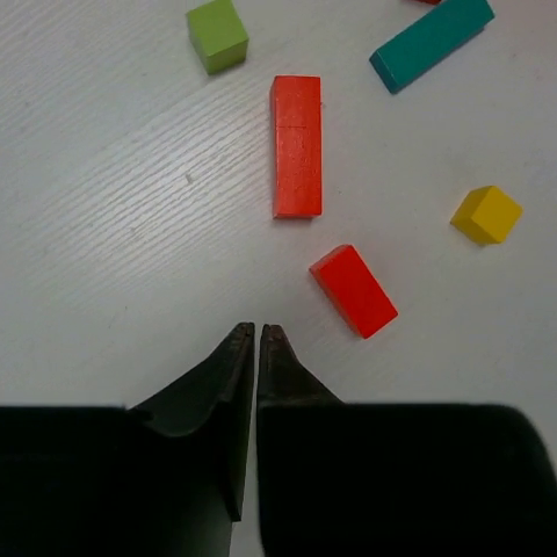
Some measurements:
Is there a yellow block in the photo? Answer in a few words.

Yes, there is.

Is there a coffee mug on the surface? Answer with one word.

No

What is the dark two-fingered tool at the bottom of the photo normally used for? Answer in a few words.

Gripping and picking up objects

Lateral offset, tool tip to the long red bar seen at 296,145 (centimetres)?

Close to 1.6cm right.

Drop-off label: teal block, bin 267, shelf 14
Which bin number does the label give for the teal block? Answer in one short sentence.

The label gives bin 267.

